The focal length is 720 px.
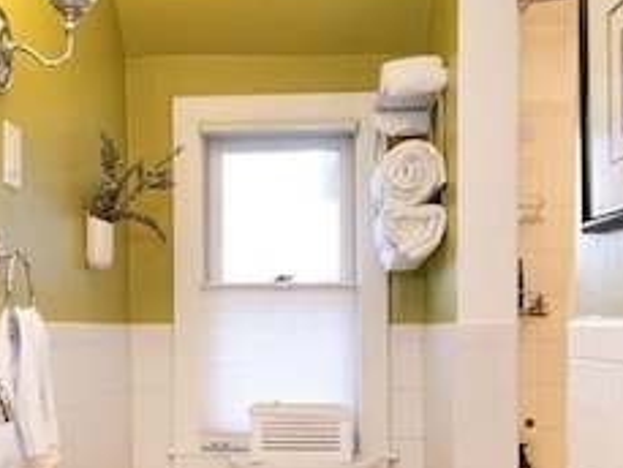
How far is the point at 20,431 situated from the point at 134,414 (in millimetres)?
1142

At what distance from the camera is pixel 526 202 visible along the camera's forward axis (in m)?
2.67

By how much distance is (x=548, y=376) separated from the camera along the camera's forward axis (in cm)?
265

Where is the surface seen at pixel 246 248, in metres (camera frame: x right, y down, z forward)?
(-0.25, 0.06, 2.60)

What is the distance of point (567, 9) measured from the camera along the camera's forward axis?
2607mm

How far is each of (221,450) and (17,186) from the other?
4.19 feet

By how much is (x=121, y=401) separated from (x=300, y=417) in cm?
60

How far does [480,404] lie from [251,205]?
1097 mm

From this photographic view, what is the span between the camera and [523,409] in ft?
8.67

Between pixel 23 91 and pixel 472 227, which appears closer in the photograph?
pixel 23 91

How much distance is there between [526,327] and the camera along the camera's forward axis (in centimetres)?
265

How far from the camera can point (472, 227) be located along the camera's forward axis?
78.7 inches

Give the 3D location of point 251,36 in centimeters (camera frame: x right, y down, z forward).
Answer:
(-23, -67, 253)

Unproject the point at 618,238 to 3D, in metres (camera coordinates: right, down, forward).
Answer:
(0.41, 0.01, 1.04)

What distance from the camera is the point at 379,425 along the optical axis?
2430 millimetres

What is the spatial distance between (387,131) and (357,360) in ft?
2.54

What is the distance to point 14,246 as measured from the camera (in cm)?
151

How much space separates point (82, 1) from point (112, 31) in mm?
874

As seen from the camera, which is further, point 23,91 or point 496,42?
point 496,42

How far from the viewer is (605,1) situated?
106 centimetres
